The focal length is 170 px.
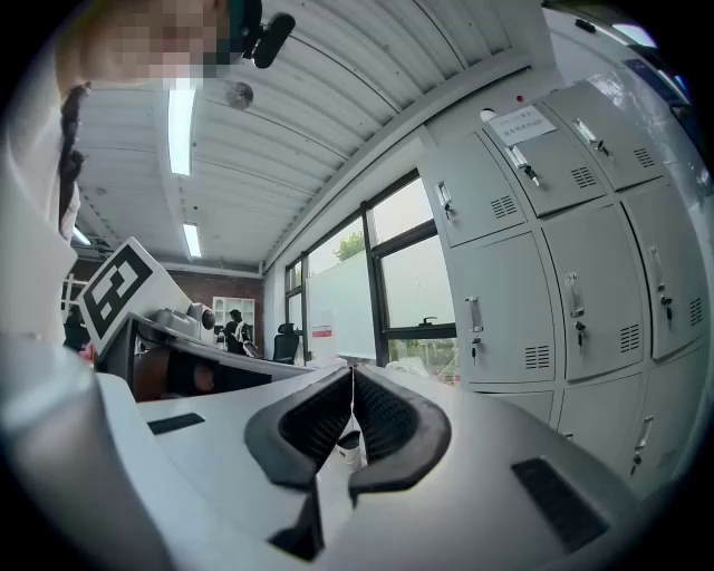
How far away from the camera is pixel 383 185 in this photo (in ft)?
5.65

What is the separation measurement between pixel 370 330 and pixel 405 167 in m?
1.76

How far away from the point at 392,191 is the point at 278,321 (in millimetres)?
3292

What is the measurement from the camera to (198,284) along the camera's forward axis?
10.498 ft

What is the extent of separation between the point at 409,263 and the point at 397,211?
2.050 ft

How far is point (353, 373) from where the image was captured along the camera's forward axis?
0.10m

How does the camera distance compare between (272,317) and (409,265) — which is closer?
(409,265)

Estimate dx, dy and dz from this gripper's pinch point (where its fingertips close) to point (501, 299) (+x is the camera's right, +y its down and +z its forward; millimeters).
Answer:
(437, -5, 291)

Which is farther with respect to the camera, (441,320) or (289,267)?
(289,267)

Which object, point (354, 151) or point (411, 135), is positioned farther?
point (354, 151)

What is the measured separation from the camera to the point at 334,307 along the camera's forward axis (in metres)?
2.37

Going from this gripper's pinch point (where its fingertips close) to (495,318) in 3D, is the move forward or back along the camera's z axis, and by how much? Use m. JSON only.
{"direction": "forward", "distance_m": 0.297}

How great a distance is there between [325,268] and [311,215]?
83.1 cm

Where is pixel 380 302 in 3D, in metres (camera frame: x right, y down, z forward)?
(0.275, 0.198, 1.662)

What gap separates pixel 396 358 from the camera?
1.60 meters

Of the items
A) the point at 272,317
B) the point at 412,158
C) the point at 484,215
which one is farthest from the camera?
the point at 272,317

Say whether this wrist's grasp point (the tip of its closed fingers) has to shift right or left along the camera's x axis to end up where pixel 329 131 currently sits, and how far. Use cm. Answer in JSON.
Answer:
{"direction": "left", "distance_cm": 22.1}

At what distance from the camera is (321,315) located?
156.3 cm

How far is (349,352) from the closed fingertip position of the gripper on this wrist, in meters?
2.11

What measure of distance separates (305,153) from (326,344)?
1.96 m

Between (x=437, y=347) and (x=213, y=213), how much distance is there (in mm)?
3352

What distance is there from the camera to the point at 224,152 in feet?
4.00

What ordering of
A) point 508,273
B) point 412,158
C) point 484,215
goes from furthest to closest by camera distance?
point 412,158 > point 484,215 > point 508,273

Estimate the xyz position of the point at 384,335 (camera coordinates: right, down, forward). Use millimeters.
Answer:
(305, 516, 1609)

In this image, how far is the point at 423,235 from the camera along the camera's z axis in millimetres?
1372

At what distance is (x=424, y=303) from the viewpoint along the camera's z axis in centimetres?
134.5

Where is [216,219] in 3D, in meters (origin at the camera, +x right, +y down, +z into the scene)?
(-2.208, -1.035, 2.198)
